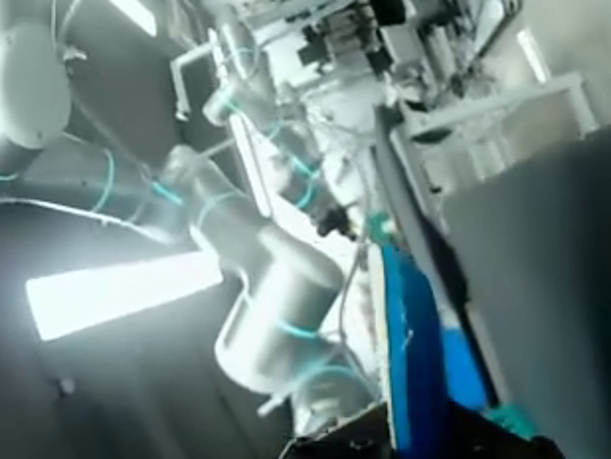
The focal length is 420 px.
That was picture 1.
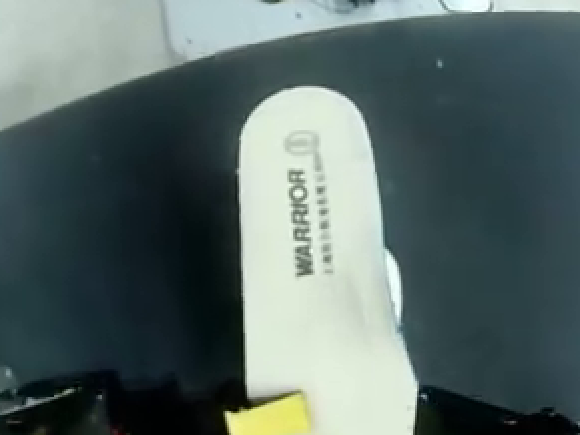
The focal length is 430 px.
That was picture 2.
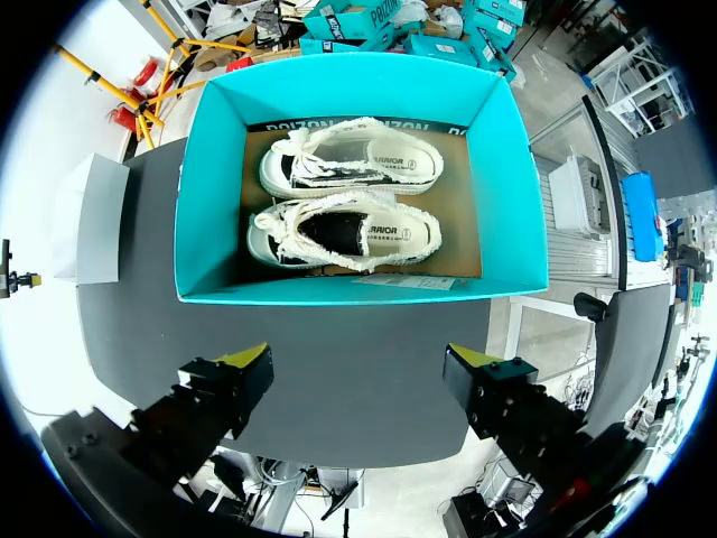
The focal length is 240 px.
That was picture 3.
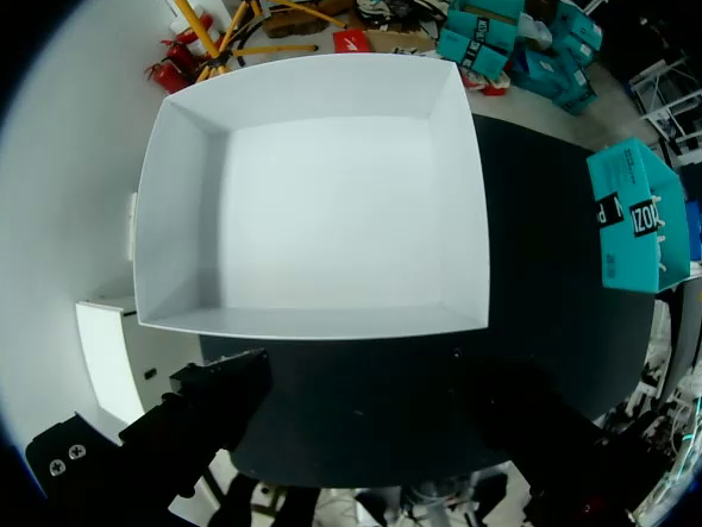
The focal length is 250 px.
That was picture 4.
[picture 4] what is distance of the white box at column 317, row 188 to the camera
0.35 metres
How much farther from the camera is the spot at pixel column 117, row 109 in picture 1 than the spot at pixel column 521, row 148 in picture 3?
3.65 metres
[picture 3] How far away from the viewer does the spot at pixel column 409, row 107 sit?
0.29 metres
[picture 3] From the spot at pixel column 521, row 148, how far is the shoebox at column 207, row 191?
0.39 metres
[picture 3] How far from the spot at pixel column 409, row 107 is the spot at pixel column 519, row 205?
0.21 metres
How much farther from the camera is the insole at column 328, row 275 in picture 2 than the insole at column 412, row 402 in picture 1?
0.11 metres
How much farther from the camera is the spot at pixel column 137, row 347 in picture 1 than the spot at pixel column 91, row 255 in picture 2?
2.96 metres
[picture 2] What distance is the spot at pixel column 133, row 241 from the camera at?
0.36 metres
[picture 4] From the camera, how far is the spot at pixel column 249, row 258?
0.35 metres
